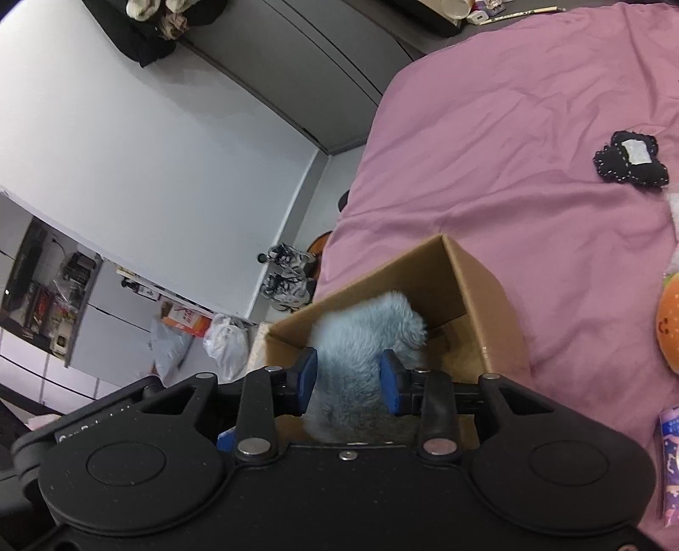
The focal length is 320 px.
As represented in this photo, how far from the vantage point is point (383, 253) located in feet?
1.03

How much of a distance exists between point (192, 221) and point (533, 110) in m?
1.20

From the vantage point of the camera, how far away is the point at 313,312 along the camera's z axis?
0.735 feet

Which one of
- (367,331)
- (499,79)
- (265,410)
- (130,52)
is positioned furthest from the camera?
(130,52)

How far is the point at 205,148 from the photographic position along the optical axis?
1137 mm

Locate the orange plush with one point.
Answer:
[669,331]

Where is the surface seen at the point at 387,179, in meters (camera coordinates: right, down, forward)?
(0.047, -0.118, 0.361)

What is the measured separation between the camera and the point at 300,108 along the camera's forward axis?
1305 millimetres

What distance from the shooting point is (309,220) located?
4.656ft

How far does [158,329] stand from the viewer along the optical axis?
5.757ft

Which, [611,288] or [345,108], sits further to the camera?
[345,108]

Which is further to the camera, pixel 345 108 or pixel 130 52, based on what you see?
pixel 345 108

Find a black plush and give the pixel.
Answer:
(631, 159)

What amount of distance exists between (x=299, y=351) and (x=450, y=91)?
0.36 meters

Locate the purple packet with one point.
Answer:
[671,462]

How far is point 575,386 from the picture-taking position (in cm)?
15.3

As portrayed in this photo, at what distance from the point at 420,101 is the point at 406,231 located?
0.22 meters

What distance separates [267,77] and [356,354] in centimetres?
140.5

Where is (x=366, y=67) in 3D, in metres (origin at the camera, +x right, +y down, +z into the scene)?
(0.071, -0.794, 0.991)

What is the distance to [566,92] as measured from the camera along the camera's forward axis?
0.23 m
